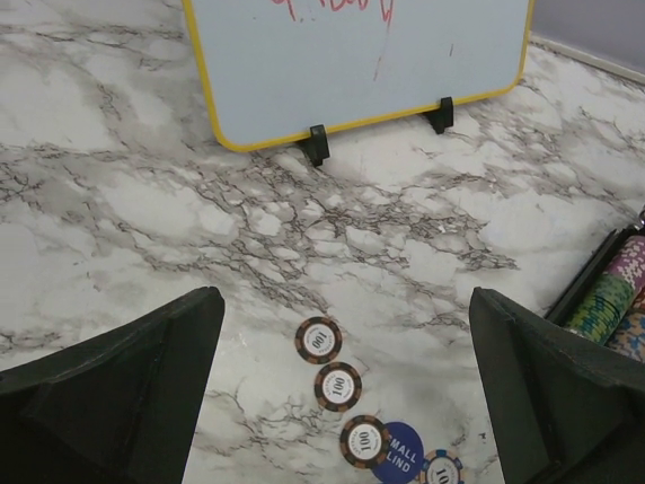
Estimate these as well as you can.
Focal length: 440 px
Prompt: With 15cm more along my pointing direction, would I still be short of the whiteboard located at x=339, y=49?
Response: yes

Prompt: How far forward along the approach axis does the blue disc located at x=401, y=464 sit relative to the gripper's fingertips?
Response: 1.1cm

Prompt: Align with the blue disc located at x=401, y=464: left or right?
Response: right

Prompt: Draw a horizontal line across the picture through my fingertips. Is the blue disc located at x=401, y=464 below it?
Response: yes

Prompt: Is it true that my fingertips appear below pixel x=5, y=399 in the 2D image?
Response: no

